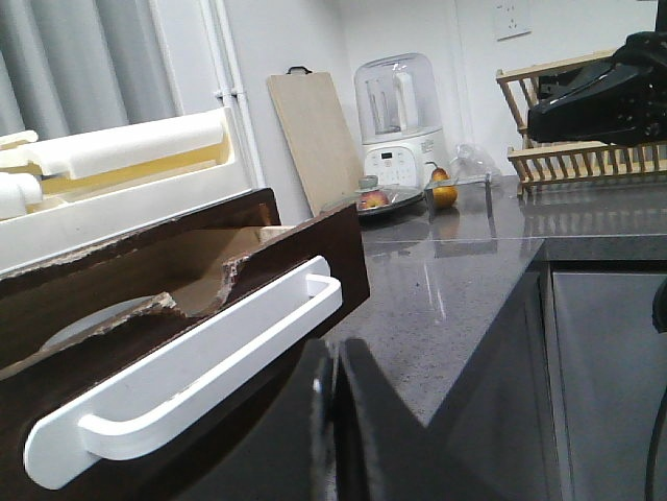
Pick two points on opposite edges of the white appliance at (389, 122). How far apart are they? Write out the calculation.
True span ~ 20.9 cm
Endpoints: (361, 126), (439, 117)
Apparent span = sqrt((439 - 361)**2 + (126 - 117)**2) = 79 px
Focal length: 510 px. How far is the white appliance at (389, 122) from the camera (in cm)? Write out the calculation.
Depth = focal length * true span / apparent span = 510 * 20.9 / 79 = 134.9 cm
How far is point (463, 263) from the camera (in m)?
0.775
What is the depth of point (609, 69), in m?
0.341
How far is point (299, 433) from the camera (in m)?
0.075
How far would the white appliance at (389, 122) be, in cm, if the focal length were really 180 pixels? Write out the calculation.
Depth = focal length * true span / apparent span = 180 * 20.9 / 79 = 47.6 cm
